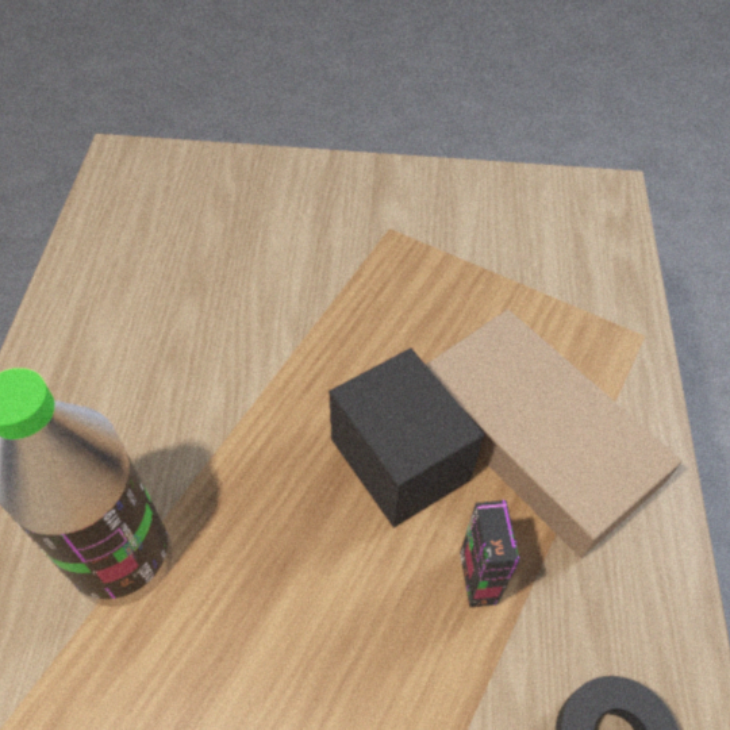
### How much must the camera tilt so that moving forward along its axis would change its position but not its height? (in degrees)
55

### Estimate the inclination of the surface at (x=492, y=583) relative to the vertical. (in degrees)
0

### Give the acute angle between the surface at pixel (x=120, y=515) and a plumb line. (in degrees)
0

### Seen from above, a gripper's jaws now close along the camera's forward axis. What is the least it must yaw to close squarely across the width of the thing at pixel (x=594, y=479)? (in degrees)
51

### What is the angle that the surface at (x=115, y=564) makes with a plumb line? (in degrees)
0

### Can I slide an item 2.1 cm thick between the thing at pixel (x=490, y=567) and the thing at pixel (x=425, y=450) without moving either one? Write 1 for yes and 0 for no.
1

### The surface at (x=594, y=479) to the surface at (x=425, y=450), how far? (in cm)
11.9

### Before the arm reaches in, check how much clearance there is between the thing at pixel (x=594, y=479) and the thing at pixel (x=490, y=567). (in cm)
4.5

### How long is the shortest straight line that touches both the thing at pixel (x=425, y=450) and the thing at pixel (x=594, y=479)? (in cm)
1.0

